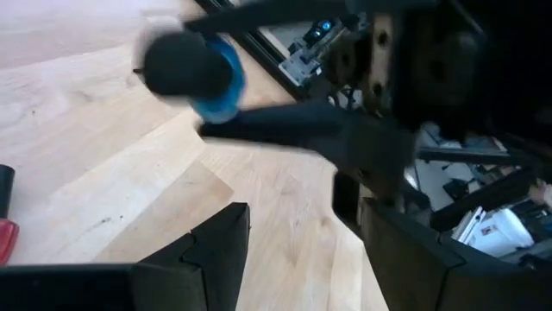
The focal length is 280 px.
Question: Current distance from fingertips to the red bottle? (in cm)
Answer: 16.6 cm

